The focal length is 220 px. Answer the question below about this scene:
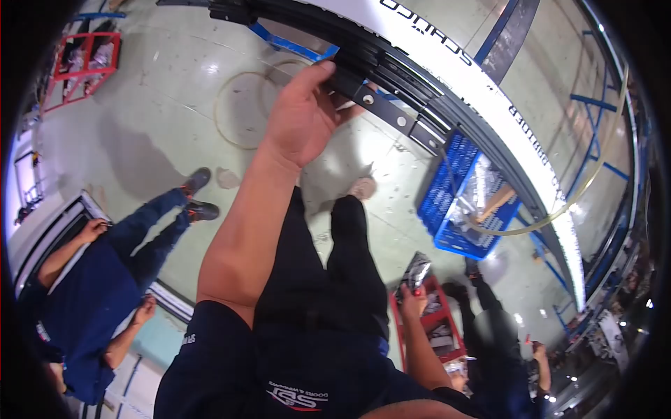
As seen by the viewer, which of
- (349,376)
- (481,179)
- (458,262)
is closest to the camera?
(349,376)

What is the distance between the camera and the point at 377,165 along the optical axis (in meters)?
1.11

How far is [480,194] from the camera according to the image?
3.291 feet

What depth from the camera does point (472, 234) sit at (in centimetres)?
108.4

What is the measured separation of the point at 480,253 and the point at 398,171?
0.70 meters

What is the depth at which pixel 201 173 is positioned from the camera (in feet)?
3.54

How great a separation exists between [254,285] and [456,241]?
1.07 m

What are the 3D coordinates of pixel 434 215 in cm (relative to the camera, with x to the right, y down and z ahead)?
(51.0, 0.6, 101.7)

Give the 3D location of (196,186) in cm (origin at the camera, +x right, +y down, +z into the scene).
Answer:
(-81.1, -16.0, 107.1)

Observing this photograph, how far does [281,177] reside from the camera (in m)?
0.24

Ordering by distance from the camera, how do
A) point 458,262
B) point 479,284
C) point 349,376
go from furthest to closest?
1. point 458,262
2. point 479,284
3. point 349,376

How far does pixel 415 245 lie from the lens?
50.31 inches

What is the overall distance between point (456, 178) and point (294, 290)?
0.83 metres

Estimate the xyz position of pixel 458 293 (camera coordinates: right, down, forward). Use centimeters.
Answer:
(104.6, 67.4, 149.7)

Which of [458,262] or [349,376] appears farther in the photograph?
[458,262]

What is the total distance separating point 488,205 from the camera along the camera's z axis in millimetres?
1039

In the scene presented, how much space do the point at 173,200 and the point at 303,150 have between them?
46.00 inches

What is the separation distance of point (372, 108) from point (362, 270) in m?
0.56

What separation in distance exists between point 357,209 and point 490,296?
3.587 feet

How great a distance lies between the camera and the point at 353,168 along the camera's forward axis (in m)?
1.12

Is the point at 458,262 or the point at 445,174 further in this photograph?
the point at 458,262

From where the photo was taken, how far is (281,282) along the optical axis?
551 millimetres
